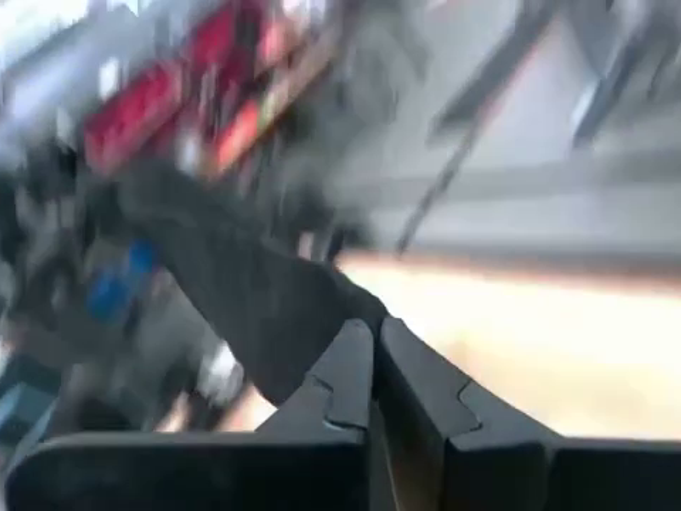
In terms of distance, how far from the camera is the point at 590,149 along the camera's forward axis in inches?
77.57

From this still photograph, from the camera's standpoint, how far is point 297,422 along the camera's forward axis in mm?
60

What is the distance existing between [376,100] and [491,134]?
5.751 ft

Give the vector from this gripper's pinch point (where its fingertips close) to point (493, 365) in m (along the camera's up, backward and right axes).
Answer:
(-0.104, -0.404, 0.162)

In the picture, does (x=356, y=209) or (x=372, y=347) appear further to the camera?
(x=356, y=209)

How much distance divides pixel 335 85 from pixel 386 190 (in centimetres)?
156.4

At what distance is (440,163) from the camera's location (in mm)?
2710

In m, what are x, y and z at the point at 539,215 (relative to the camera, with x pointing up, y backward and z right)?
(0.166, -1.890, 0.819)

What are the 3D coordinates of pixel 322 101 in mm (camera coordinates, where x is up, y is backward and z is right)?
(1331, -3971, -154)

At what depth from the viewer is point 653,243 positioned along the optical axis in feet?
4.844

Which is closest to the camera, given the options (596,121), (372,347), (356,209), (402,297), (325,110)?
(372,347)

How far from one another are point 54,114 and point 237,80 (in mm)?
1325

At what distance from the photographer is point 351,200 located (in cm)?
313.1

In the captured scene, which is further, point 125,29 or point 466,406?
point 125,29

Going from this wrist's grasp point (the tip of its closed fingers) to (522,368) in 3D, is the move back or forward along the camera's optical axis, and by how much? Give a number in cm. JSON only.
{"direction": "forward", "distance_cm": 37.8}

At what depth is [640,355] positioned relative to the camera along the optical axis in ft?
1.372

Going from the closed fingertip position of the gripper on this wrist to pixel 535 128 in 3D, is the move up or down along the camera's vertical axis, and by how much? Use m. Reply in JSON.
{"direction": "up", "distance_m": 0.667}

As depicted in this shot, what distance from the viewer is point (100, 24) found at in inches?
124.31

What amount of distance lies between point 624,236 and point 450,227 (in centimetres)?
79.3

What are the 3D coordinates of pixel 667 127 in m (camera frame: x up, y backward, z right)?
(0.497, -1.780, 1.266)

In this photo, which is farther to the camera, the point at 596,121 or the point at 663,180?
the point at 596,121

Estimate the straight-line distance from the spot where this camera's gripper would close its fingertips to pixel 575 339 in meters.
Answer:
0.434

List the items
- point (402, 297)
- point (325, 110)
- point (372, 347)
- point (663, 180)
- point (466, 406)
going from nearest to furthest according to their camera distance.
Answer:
point (466, 406) < point (372, 347) < point (402, 297) < point (663, 180) < point (325, 110)

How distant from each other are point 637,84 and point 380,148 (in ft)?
5.546

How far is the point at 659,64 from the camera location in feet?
6.825

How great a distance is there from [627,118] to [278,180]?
2615mm

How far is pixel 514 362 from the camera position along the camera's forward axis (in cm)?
49.8
